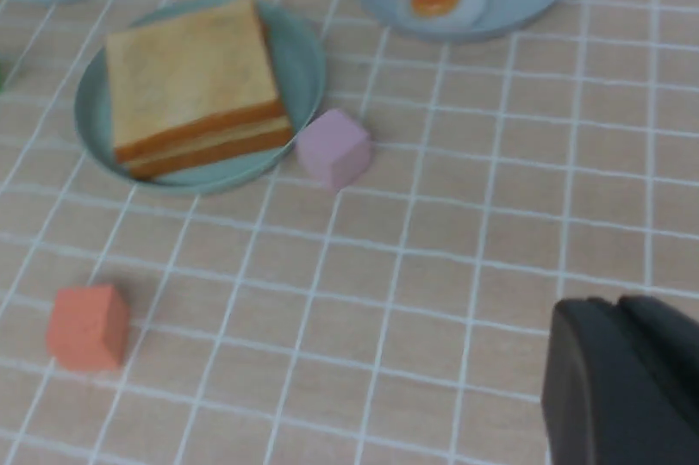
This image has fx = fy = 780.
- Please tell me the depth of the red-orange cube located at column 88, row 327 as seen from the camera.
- 45.6 centimetres
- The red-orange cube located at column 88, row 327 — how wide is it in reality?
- 4.9 centimetres
